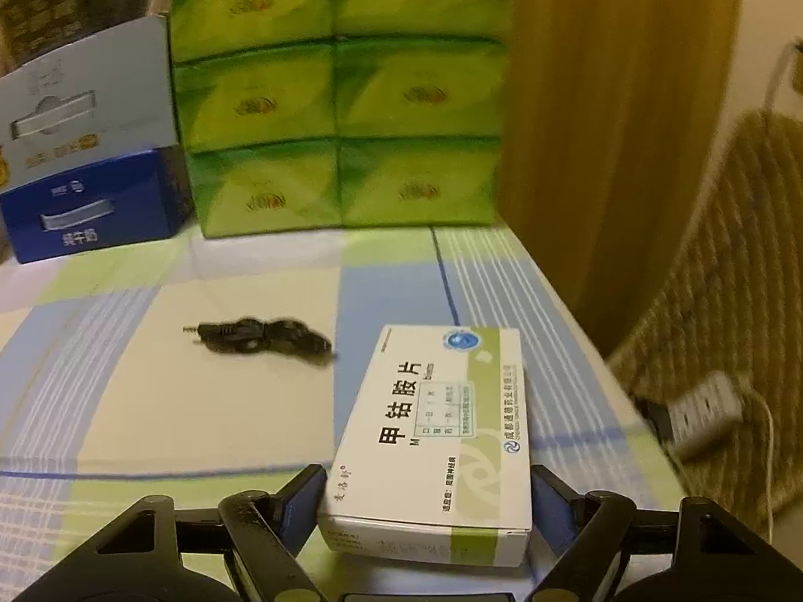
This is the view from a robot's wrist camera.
Q1. width of the cardboard box @ x=428, y=476?
A1. roughly 6.0 centimeters

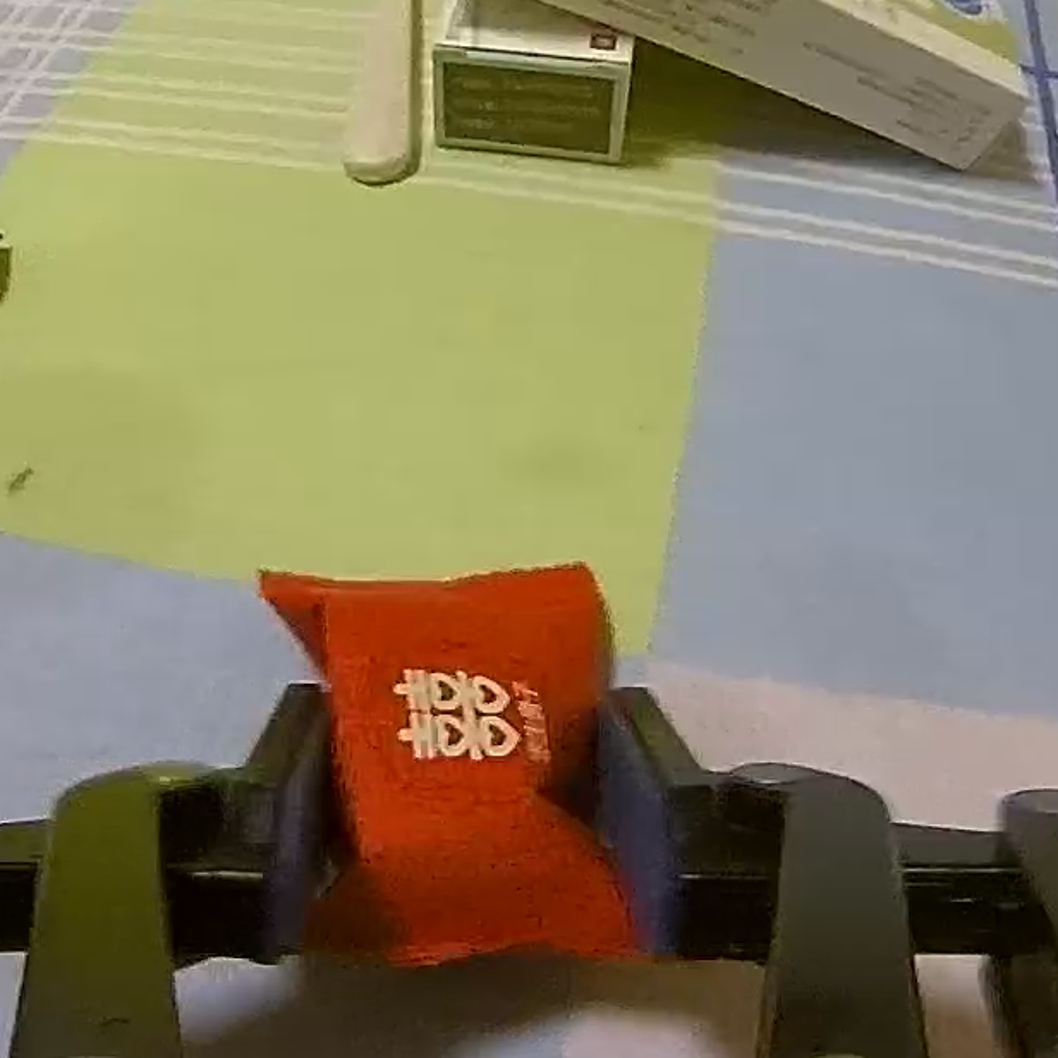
Q2. width of the smaller box @ x=521, y=72?
A2. roughly 3.9 centimeters

